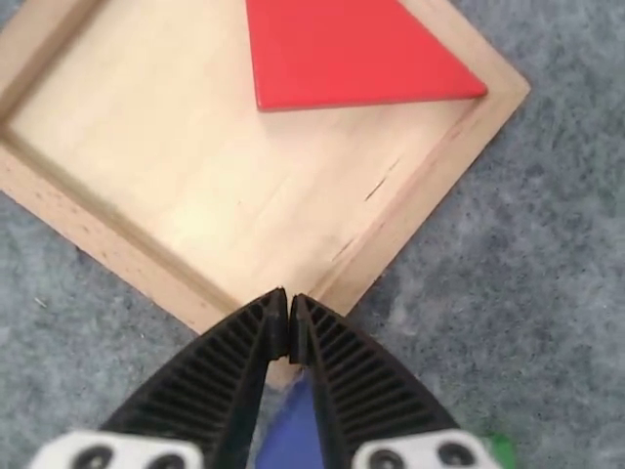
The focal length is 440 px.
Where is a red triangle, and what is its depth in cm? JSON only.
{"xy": [322, 53], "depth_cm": 12.6}
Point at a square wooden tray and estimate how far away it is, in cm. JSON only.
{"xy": [140, 149], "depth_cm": 13.0}
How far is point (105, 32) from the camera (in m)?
0.13
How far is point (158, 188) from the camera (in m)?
0.13
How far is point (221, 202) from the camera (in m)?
0.14
